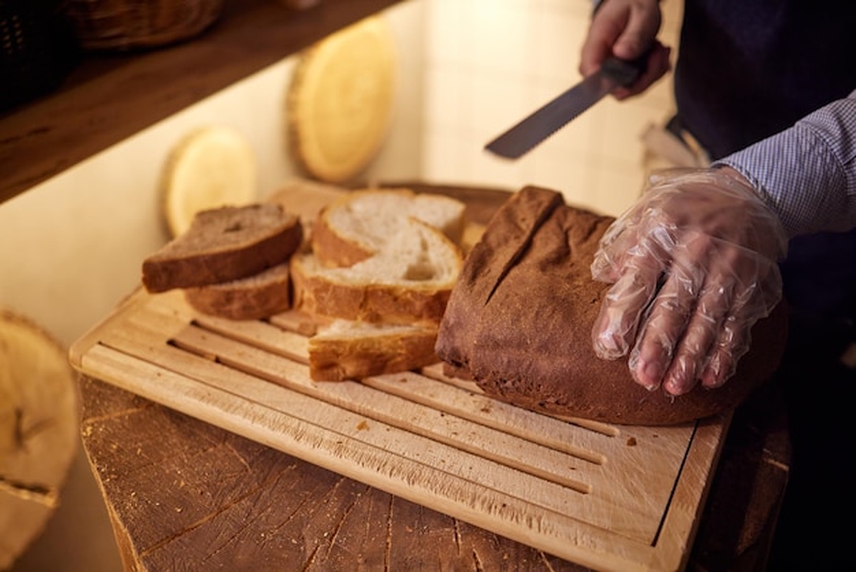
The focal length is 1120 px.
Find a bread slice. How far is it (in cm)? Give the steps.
Position in the image: (383, 279)
Opposite edges: (294, 296), (462, 263)
Apparent span = √((462 - 294)² + (296 - 263)²) = 171 px
Actual span ≈ 13.8 cm
Distance from the camera = focal length × actual span / apparent span = 1120 × 13.8 / 171 = 90.4 cm
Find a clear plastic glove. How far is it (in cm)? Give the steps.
Position in the image: (688, 279)
Opposite edges: (644, 386), (732, 170)
Apparent span = √((732 - 644)² + (386 - 170)²) = 233 px
Actual span ≈ 15.7 cm
Distance from the camera = focal length × actual span / apparent span = 1120 × 15.7 / 233 = 75.5 cm
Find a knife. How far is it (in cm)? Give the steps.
Position in the image: (566, 107)
Opposite edges: (492, 152), (647, 54)
Apparent span = √((647 - 492)² + (152 - 54)²) = 183 px
Actual span ≈ 15.2 cm
Distance from the camera = focal length × actual span / apparent span = 1120 × 15.2 / 183 = 93.0 cm
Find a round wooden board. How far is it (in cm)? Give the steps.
Position in the image: (342, 100)
Opposite edges: (317, 178), (371, 17)
Apparent span = √((371 - 317)² + (178 - 17)²) = 170 px
Actual span ≈ 24.0 cm
Distance from the camera = focal length × actual span / apparent span = 1120 × 24.0 / 170 = 158.1 cm
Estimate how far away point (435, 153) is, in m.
1.91
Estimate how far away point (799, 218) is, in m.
0.80
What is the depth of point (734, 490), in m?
0.83
